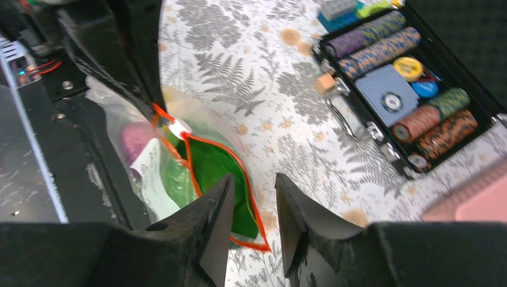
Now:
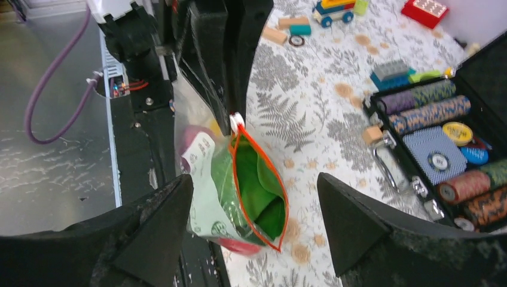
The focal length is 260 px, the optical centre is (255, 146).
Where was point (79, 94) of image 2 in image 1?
out of view
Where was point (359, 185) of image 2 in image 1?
[316, 139]
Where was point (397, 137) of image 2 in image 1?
[349, 83]
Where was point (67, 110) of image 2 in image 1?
out of view
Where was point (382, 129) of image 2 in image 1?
[334, 76]
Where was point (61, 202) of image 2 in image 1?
out of view
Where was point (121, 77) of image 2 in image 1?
[24, 59]
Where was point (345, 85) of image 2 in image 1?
[291, 31]
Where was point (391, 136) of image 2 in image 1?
[343, 83]
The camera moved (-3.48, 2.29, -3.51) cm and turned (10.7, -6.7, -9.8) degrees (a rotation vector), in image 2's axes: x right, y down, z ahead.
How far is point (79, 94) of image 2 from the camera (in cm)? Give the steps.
Match in image 1: out of view, so can't triangulate
Depth by eye ≈ 51.5 cm
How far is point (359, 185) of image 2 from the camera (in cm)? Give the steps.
Match in image 1: (316, 139)
Lens distortion: small
Without the rotation = (316, 139) rotated by (-10.7, 6.7, 9.8) degrees = (346, 202)
Shift in y = 202 - 185 = 17 px
Pixels from centre = 202 - 146 = 56 px
Depth = (focal length × move down - pixels from centre × move ahead) / shift = (260 × 2.29 - 56 × (-3.51)) / 17 = (595.4 - (-196.56)) / 17 = 791.96 / 17 = 46.6 cm
